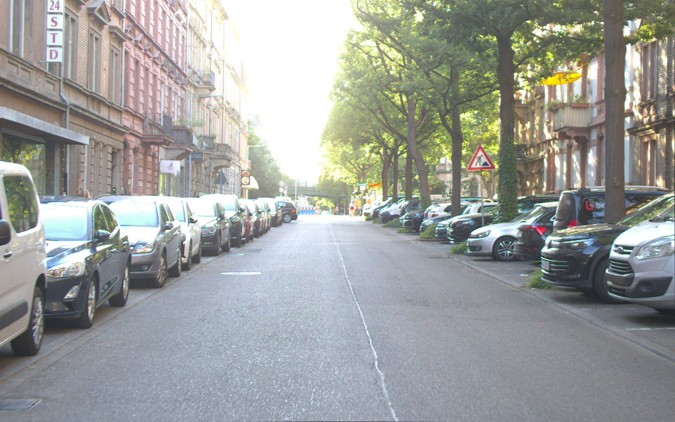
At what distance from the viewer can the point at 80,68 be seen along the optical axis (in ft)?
127

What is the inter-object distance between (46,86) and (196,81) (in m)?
35.1

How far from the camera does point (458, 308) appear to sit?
16928mm

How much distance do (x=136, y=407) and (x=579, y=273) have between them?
10222mm

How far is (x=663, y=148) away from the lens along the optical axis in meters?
43.6

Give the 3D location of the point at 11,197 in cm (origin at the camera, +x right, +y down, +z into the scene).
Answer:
(-271, -8, 1009)

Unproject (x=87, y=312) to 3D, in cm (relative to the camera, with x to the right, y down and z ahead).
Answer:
(-273, 115, 1324)

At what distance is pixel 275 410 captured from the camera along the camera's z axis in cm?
844

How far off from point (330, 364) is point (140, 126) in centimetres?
3943

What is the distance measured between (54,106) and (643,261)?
2295 cm

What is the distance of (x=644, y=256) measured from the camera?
48.1ft

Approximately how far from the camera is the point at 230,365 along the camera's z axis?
10718 millimetres

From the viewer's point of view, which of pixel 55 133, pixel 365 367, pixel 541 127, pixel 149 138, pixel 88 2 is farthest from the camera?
pixel 541 127

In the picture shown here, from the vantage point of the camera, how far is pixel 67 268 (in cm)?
1301

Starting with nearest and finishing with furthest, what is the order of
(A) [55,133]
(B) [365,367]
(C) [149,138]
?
(B) [365,367] < (A) [55,133] < (C) [149,138]

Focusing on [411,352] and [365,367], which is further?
[411,352]

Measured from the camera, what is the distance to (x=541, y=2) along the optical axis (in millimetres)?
26524

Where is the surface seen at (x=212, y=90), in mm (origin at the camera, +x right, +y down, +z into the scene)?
(-7568, -7094, 73969)

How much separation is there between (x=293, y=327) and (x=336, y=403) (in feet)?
16.6

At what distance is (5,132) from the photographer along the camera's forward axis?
28964 mm

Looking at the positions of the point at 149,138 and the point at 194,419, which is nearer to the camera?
the point at 194,419

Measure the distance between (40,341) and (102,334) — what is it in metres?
2.12

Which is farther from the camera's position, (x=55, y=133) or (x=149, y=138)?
(x=149, y=138)
